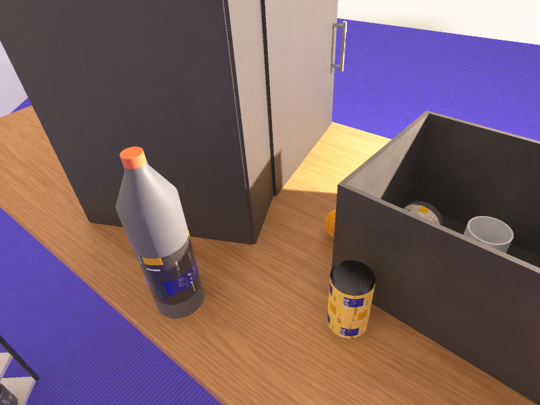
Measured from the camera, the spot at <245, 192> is seventy centimetres away.
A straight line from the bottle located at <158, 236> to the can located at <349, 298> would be twenty-nine centimetres long.
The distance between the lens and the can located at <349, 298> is fifty-four centimetres.
